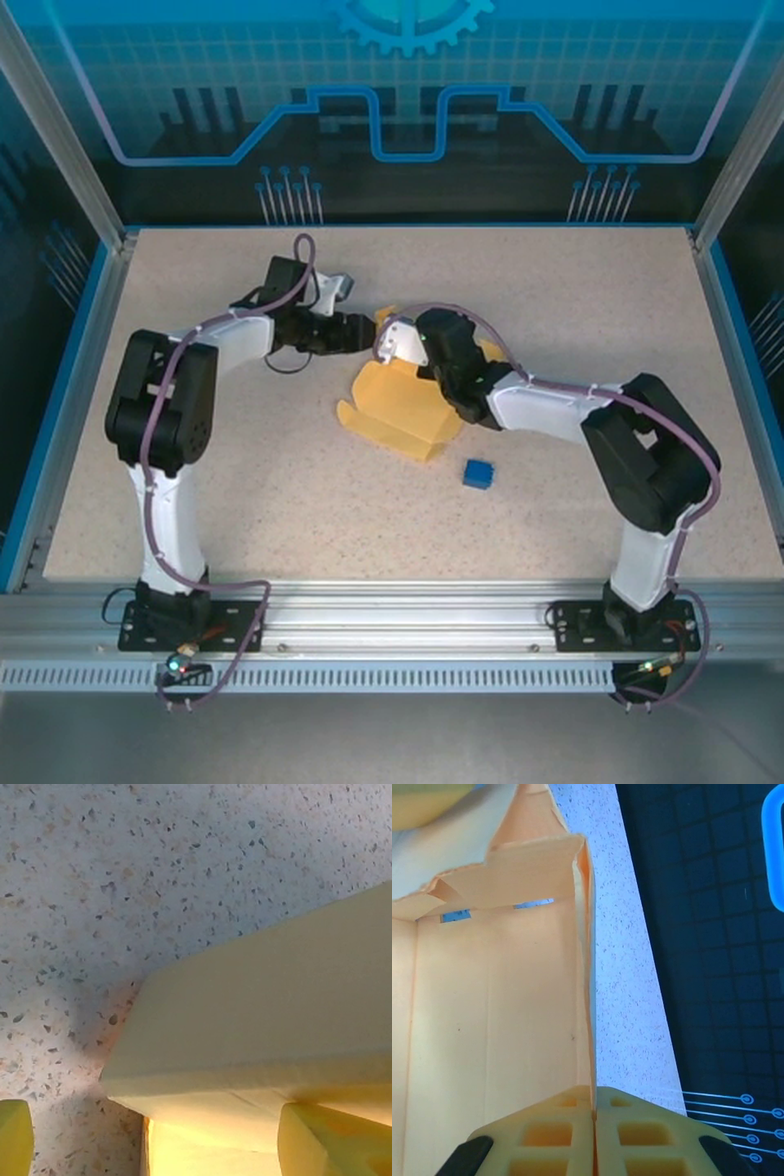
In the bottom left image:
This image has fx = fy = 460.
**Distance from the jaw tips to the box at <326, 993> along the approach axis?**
0.011 meters.

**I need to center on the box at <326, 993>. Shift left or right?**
Right.

